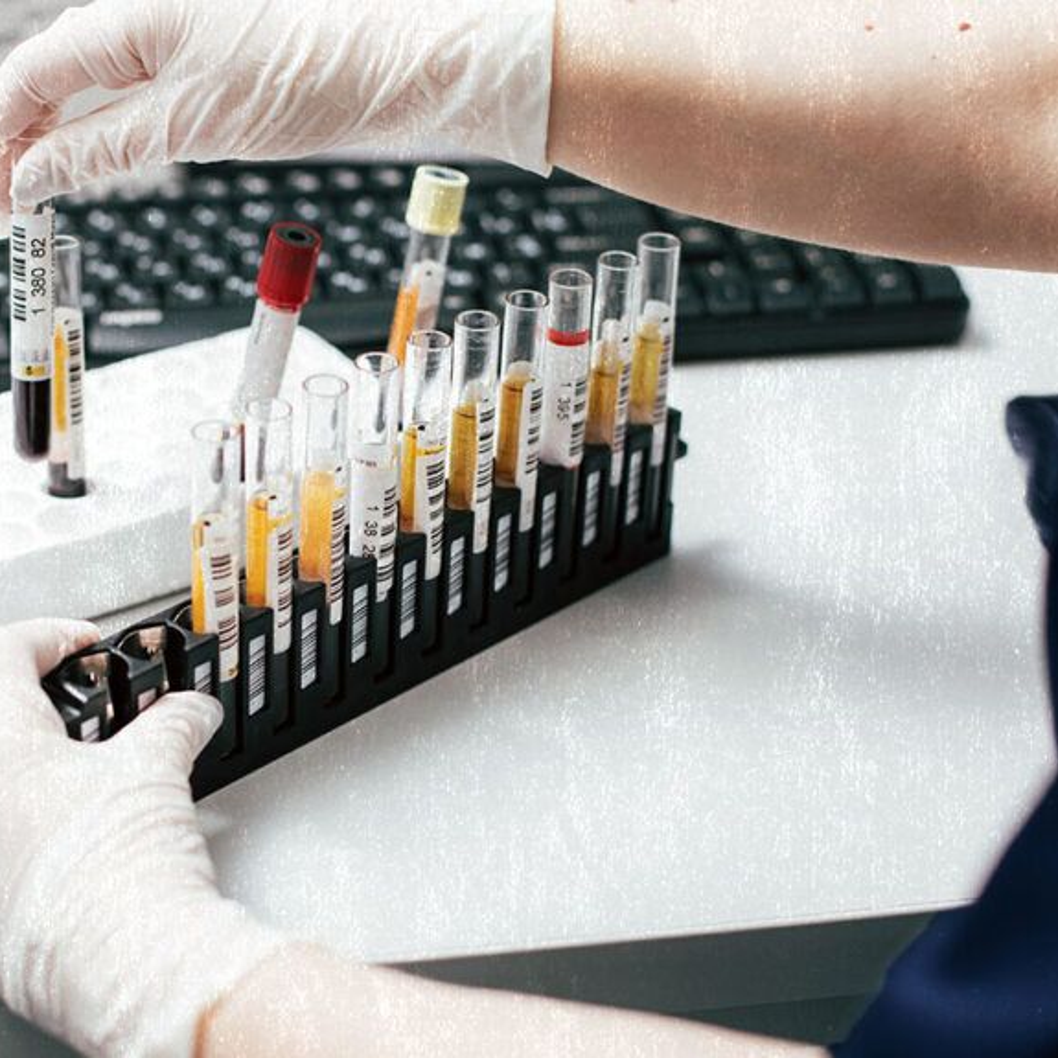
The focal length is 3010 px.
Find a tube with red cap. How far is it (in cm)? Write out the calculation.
Pixel: (276, 310)
Opposite edges: (240, 411), (300, 225)
Size in the image = √((300 - 240)² + (411 - 225)²) = 195 px
True size ≈ 6.2 cm
Distance = focal length · true size / size in the image = 3010 · 6.2 / 195 = 95.7 cm
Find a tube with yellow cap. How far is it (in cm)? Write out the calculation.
Pixel: (425, 251)
Opposite edges: (403, 359), (444, 166)
Size in the image = √((444 - 403)² + (359 - 166)²) = 197 px
True size ≈ 6.6 cm
Distance = focal length · true size / size in the image = 3010 · 6.6 / 197 = 100.8 cm
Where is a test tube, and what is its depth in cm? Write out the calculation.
Pixel: (69, 378)
Opposite edges: (69, 236), (69, 495)
Size in the image = 495 - 236 = 259 px
True size ≈ 8.4 cm
Distance = focal length · true size / size in the image = 3010 · 8.4 / 259 = 97.6 cm
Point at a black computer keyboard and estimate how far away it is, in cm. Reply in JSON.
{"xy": [361, 232], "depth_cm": 112.0}
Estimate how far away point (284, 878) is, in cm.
87.0
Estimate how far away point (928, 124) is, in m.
0.989
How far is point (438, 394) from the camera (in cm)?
92.2
